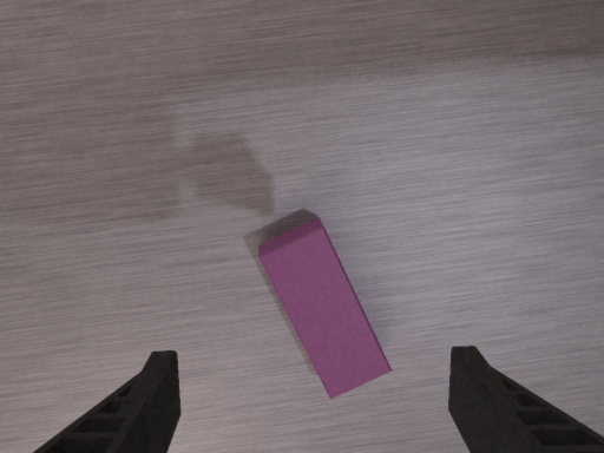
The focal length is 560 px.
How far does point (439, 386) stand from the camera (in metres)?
0.298

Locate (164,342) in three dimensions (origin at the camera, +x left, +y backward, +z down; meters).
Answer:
(0.070, -0.285, 0.059)

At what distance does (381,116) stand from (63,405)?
8.55 inches

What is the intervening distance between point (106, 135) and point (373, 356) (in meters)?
0.164

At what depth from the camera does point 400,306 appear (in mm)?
288

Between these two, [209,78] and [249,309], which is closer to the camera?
[209,78]

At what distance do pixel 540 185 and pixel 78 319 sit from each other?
240 mm

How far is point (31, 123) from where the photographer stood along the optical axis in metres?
0.260

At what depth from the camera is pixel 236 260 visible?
27.9cm

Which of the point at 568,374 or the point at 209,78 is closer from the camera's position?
the point at 209,78

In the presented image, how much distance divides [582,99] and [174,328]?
231mm

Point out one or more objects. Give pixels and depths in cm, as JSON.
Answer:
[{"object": "block", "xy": [323, 308], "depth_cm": 26.1}]

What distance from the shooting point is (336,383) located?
0.269 m

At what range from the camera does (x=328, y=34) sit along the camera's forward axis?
0.856 feet

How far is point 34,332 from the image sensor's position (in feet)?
0.917

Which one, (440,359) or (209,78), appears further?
(440,359)

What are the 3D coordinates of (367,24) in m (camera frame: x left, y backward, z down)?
(-0.030, -0.261, -0.094)

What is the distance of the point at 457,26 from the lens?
0.264 meters
